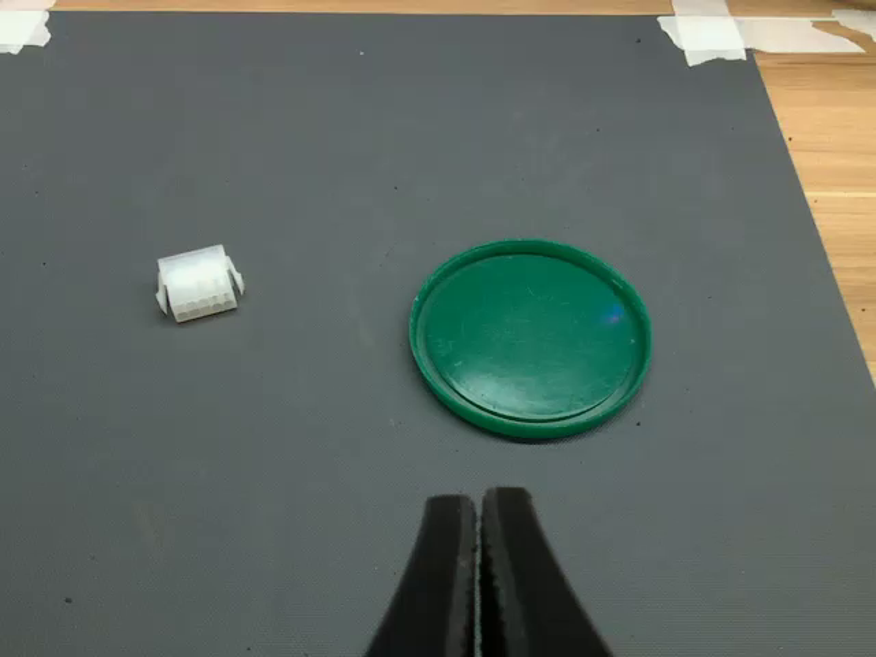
Operator: From this photo, how wide is the white terminal? No need to be exact.
Robot: 3 cm
Operator: Camera-to-white terminal range? No need to be exact.
Robot: 31 cm from the camera.
